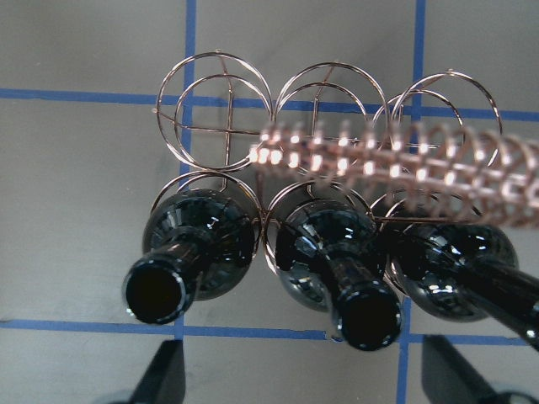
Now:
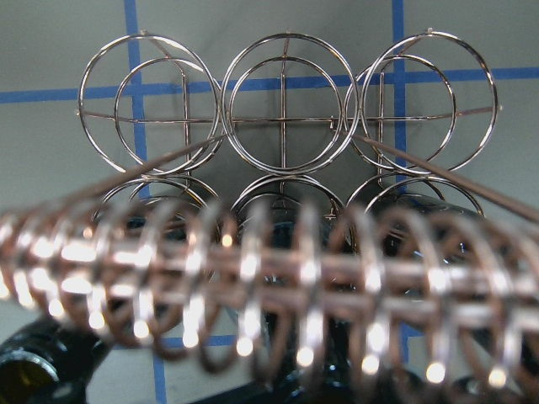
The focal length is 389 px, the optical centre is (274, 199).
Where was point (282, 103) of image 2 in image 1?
[313, 124]
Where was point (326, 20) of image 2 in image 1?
[357, 56]
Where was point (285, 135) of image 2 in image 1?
hidden
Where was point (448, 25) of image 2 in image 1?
[461, 70]
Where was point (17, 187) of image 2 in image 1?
[70, 175]
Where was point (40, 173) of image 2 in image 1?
[93, 165]
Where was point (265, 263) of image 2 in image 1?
moved
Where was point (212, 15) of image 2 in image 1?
[260, 43]
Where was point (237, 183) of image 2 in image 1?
[268, 189]
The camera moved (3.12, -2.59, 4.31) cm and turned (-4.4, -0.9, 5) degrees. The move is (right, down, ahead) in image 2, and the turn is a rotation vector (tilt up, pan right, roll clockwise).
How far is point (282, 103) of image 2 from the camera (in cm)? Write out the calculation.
Match in image 1: (313, 124)
Lens distortion: small
Corrected for the turn = (313, 124) rotated by (4.4, 0.9, -5) degrees = (312, 89)
Parallax in x = 312 - 282 = 30 px
Pixels from centre = 312 - 274 = 38 px
Depth = (focal length * move right - pixels from centre * move ahead) / parallax = (389 * 3.12 - 38 * 4.31) / 30 = (1213.68 - 163.78) / 30 = 1049.9 / 30 = 35.0 cm
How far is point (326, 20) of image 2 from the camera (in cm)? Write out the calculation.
Match in image 1: (357, 56)
Lens distortion: small
Corrected for the turn = (357, 56) rotated by (4.4, 0.9, -5) degrees = (352, 13)
Parallax in x = 352 - 326 = 26 px
Pixels from centre = 352 - 274 = 78 px
Depth = (focal length * move right - pixels from centre * move ahead) / parallax = (389 * 3.12 - 78 * 4.31) / 26 = (1213.68 - 336.18) / 26 = 877.5 / 26 = 33.8 cm
